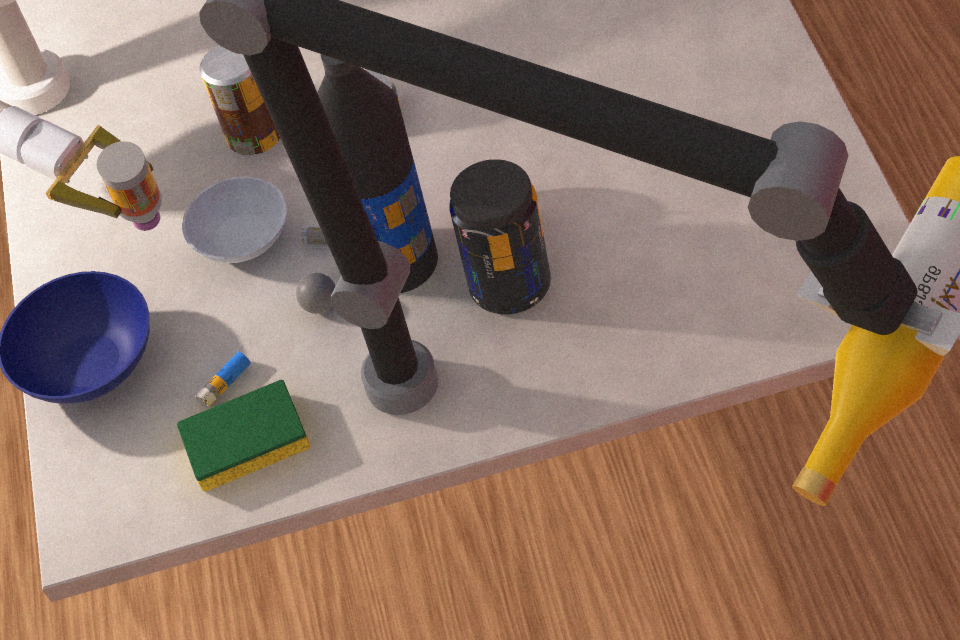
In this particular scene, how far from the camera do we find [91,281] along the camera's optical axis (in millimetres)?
1802

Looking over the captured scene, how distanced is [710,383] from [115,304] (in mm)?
632

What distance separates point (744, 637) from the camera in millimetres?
2476

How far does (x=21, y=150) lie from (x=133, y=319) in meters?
0.212

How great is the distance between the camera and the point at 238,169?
1928 mm

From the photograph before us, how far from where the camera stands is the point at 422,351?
5.569 ft

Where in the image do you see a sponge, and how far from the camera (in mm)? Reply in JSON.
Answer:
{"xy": [243, 435], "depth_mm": 1677}

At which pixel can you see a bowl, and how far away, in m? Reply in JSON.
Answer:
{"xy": [234, 219], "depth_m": 1.879}

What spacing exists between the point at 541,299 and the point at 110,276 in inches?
17.85

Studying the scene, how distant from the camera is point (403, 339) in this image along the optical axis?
1634 mm

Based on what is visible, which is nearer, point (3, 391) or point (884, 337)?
point (884, 337)

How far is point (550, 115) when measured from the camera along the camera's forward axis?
1.225m

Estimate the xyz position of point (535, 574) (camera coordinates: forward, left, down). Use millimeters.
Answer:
(2585, -84, 386)

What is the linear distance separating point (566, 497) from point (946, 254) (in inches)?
53.94

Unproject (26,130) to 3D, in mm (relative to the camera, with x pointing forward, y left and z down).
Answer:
(1788, 476, -199)

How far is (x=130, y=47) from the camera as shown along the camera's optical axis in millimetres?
2074

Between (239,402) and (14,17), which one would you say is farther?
(14,17)

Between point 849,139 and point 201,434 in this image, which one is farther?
point 849,139

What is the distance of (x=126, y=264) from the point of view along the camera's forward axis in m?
1.868
